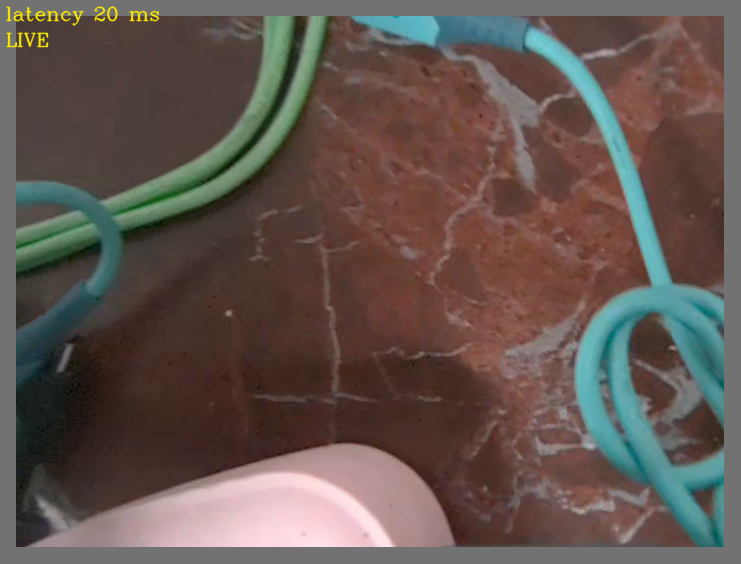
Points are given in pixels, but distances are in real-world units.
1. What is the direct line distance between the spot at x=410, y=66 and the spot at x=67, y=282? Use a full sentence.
The direct distance between the spot at x=410, y=66 and the spot at x=67, y=282 works out to 9.7 centimeters.
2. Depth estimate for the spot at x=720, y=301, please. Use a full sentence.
The camera is separated from the spot at x=720, y=301 by 12.0 centimeters.
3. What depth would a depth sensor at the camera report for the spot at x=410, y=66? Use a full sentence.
The distance between the lens and the spot at x=410, y=66 is 15.7 centimeters.
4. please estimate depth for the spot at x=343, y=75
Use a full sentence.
The distance from the camera to the spot at x=343, y=75 comes out to 16.3 centimeters.
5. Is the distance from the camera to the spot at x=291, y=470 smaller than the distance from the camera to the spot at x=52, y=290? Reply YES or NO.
YES
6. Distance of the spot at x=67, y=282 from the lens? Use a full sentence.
Relative to the camera, the spot at x=67, y=282 sits at a depth of 19.1 centimeters.
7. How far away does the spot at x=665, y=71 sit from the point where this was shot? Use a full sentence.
The spot at x=665, y=71 is at a depth of 13.4 centimeters.
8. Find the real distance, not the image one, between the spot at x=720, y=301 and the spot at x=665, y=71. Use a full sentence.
The direct distance between the spot at x=720, y=301 and the spot at x=665, y=71 works out to 4.7 centimeters.
